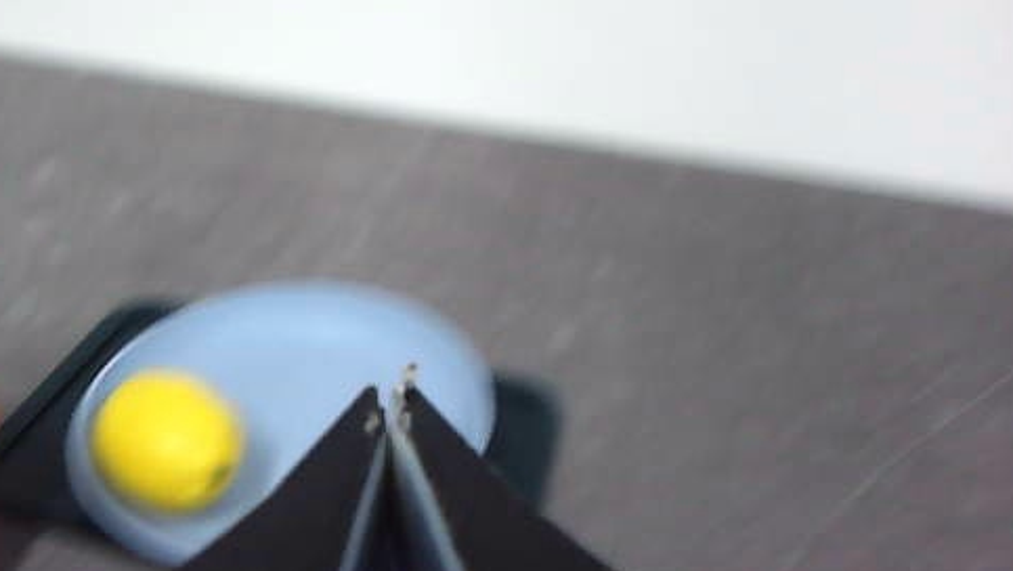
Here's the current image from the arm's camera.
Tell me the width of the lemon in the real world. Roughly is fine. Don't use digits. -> Seven centimetres
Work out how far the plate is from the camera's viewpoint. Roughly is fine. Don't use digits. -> Fifty-two centimetres
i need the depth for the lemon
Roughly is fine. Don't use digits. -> Forty-one centimetres
